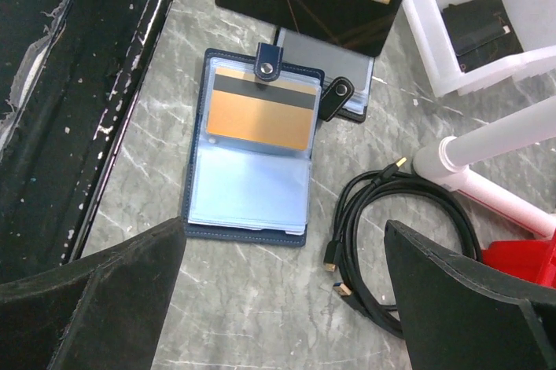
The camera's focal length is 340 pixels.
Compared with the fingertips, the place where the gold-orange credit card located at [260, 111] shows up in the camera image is higher.
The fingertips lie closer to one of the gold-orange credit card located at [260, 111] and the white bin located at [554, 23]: the gold-orange credit card.
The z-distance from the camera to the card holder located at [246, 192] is 0.28 meters.
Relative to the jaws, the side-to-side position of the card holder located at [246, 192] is 0.03 meters to the left.
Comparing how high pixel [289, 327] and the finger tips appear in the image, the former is lower.
